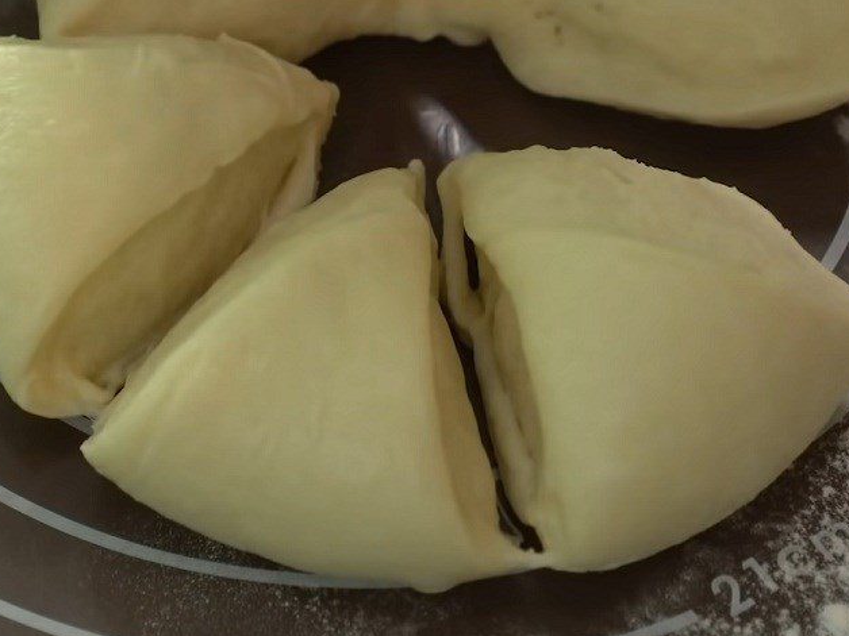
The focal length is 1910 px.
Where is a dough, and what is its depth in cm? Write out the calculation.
Location: (638, 343)
Opposite edges: (448, 169), (776, 473)
Size in the image = sqrt((776 - 448)**2 + (473 - 169)**2) = 447 px
Real size ~ 6.3 cm
Distance from the camera = focal length * real size / size in the image = 1910 * 6.3 / 447 = 26.9 cm
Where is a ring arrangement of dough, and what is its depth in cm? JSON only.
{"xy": [350, 284], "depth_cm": 27.1}
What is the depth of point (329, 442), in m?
0.26
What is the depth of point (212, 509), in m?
0.27
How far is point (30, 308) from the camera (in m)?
0.27
